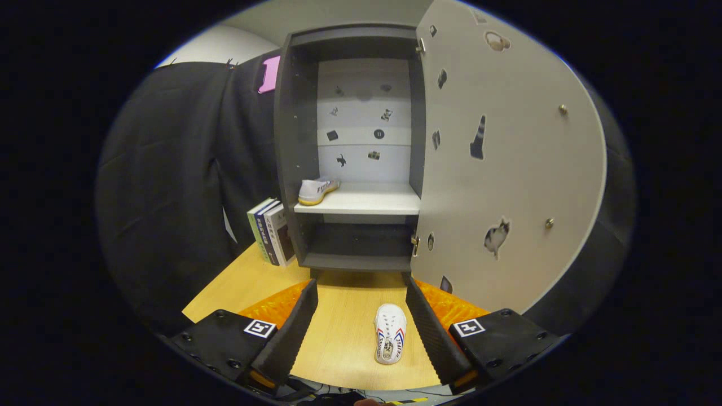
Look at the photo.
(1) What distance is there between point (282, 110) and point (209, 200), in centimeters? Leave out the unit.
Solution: 81.2
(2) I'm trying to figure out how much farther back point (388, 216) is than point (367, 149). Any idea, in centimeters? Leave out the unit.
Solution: 10.4
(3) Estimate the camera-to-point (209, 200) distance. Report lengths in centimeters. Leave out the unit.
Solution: 75.0
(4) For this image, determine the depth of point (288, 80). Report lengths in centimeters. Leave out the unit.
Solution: 32.4
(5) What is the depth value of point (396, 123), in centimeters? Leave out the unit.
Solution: 58.8
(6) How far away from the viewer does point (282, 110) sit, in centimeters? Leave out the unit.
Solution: 34.0
